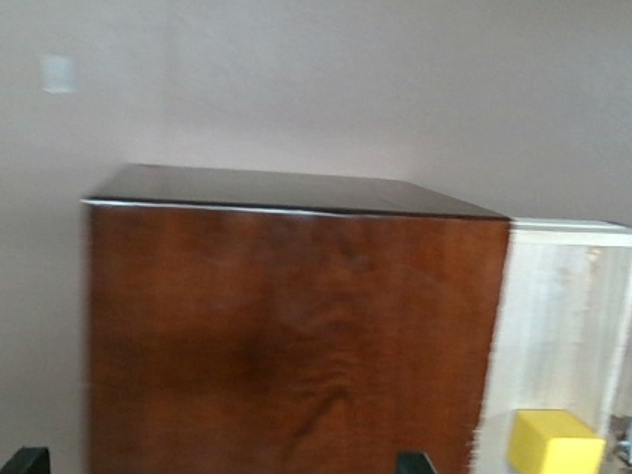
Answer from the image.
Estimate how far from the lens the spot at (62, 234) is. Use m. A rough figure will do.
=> 0.51 m
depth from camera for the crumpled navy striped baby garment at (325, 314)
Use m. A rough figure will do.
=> There isn't a crumpled navy striped baby garment in this view.
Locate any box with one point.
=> (272, 373)
